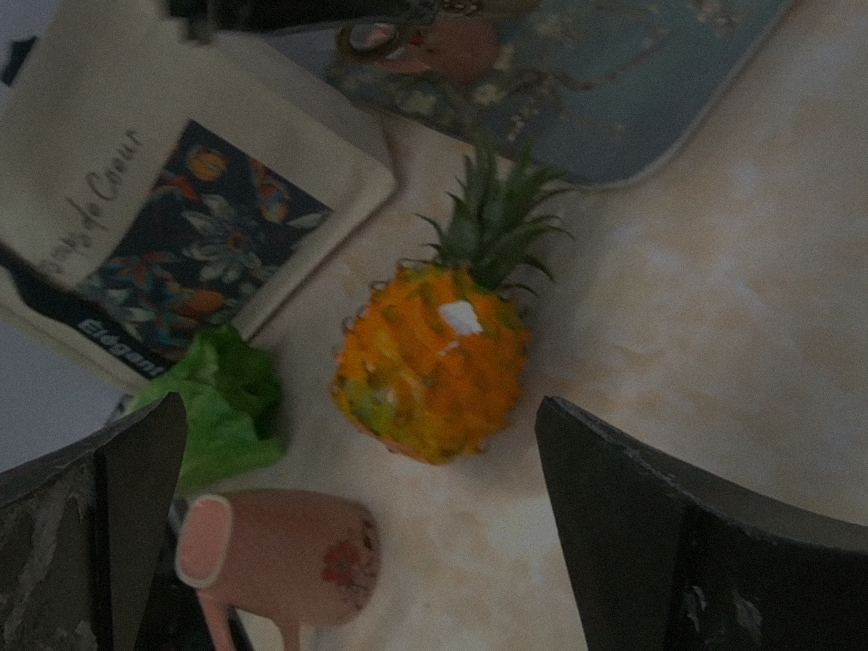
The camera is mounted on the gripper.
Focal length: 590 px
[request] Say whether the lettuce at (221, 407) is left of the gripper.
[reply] yes
